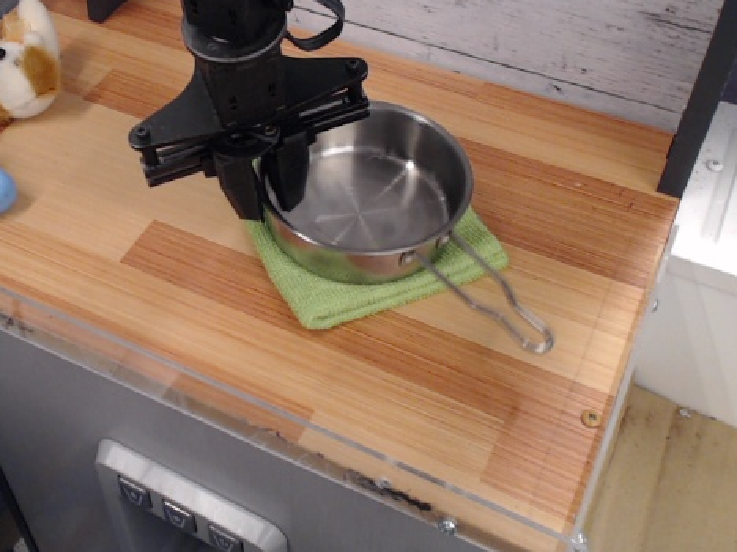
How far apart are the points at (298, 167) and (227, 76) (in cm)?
6.8
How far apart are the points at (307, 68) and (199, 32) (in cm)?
6.4
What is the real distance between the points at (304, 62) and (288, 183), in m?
0.055
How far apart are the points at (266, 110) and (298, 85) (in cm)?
2.1
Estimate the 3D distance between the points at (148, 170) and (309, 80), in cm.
7.7
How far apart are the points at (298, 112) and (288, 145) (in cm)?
1.5
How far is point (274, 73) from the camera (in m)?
0.373
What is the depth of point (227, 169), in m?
0.402
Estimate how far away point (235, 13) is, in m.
0.339
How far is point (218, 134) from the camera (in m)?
0.390
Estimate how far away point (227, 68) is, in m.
0.353
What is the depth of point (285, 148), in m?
0.404
